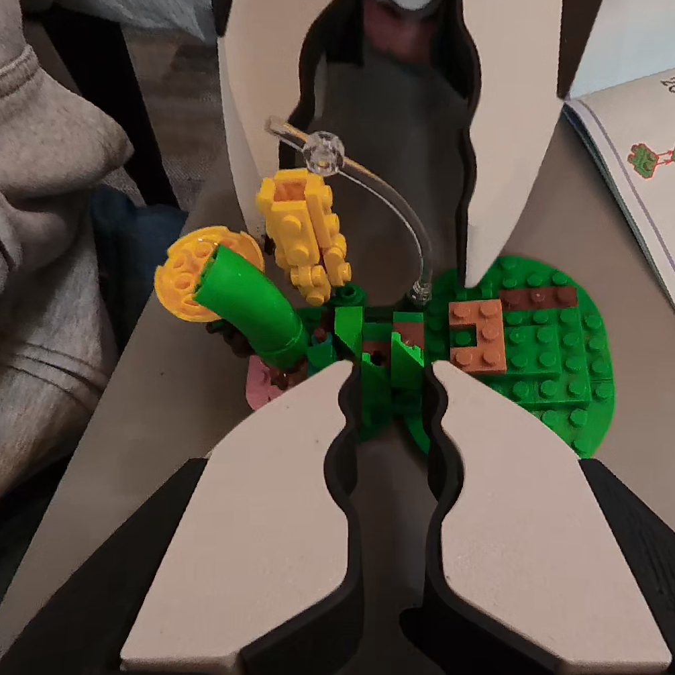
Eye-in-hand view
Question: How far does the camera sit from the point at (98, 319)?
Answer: 0.308 m.

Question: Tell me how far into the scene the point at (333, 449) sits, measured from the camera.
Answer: Looks like 0.096 m.

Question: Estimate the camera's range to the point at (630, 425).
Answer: Depth: 0.148 m.

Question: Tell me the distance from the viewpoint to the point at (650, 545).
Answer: The depth is 0.070 m.

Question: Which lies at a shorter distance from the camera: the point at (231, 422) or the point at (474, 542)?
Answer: The nearer one is the point at (474, 542).

